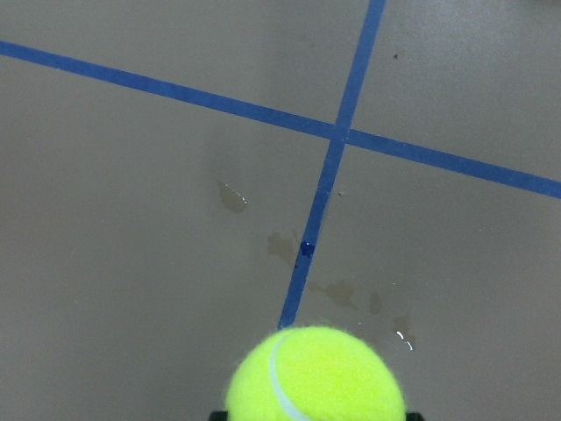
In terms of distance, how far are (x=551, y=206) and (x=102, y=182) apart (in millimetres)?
300

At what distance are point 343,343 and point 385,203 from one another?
13.3 centimetres

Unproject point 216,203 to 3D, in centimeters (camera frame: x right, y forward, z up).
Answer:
(-4.5, 28.0, 0.4)

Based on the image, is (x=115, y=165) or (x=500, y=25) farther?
(x=115, y=165)

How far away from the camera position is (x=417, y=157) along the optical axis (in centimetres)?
26.2

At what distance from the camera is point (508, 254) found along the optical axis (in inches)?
10.04

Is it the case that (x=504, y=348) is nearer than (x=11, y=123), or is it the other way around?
(x=504, y=348)

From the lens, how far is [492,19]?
25.5cm

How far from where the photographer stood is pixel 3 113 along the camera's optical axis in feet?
0.984

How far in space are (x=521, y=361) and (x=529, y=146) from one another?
0.136m

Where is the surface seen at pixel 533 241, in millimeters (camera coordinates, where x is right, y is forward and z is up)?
(158, 253, -20)

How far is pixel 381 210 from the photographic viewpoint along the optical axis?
0.870ft

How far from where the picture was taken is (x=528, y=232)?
0.253 meters

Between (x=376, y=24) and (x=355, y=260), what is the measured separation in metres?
0.155

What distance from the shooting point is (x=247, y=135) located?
0.276 meters

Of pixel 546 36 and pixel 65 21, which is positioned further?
pixel 65 21

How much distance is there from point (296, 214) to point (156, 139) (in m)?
0.112

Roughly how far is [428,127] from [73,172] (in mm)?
249

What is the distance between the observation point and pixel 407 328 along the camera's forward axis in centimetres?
26.4

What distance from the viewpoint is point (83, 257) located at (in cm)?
29.3

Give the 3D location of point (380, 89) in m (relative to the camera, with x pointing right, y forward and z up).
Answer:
(0.066, 0.265, 0.078)
